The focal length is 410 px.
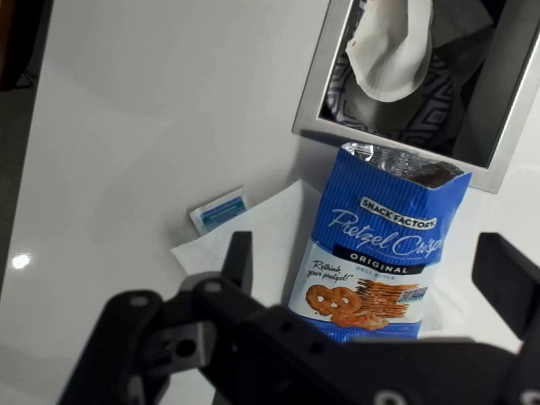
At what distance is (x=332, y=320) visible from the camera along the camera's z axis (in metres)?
0.32

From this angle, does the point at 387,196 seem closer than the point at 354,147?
Yes

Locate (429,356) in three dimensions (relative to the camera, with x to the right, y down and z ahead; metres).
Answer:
(0.035, 0.034, 0.090)

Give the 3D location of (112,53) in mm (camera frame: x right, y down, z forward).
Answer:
(-120, -114, 321)

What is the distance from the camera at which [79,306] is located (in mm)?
358

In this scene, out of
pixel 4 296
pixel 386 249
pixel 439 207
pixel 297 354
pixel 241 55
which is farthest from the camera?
pixel 4 296

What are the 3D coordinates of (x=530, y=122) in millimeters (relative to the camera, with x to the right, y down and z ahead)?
(214, -66, 332)

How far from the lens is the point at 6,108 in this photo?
110.1 centimetres

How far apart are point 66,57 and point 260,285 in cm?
23.5

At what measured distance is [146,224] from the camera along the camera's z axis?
1.134 feet

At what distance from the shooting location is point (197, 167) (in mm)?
338

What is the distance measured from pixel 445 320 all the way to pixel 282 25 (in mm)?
280

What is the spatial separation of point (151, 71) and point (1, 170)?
101.5 centimetres

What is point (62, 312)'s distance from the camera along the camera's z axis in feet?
1.18

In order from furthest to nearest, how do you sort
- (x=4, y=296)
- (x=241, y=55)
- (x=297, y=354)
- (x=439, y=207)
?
(x=4, y=296), (x=241, y=55), (x=439, y=207), (x=297, y=354)

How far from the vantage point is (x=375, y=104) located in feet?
1.13

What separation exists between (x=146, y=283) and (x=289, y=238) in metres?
0.13

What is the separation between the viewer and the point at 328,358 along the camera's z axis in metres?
0.08

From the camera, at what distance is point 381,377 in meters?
0.07

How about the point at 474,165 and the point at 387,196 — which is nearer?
the point at 387,196

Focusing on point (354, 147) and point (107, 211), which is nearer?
point (354, 147)

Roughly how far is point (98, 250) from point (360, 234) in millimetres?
217

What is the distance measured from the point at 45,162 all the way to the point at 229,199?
149 millimetres
